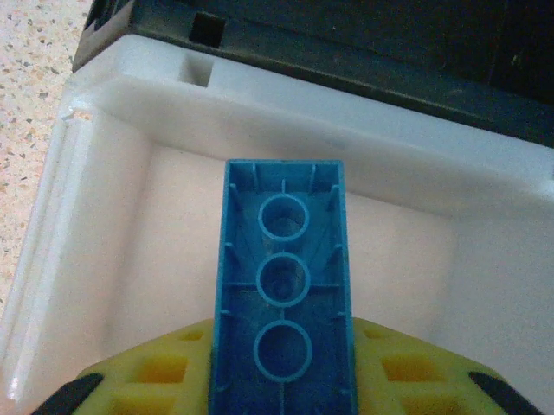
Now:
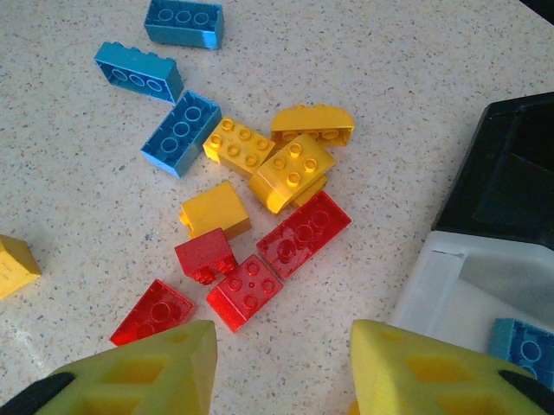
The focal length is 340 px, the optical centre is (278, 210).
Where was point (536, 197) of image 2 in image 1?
out of view
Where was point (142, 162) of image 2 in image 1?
out of view
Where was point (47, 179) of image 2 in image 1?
out of view
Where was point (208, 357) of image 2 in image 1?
on the gripper
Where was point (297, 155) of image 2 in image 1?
out of view
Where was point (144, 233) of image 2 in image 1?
out of view
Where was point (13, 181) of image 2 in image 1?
out of view
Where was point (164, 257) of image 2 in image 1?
out of view
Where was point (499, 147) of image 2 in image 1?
out of view
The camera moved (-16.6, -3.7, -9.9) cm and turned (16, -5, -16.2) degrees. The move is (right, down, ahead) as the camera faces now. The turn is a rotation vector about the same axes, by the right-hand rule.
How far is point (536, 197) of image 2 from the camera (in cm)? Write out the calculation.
Match in image 1: out of view, so can't triangulate
Estimated depth ≈ 27.1 cm
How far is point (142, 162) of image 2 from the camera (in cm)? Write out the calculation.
Match in image 1: out of view, so can't triangulate
Estimated depth ≈ 27.8 cm
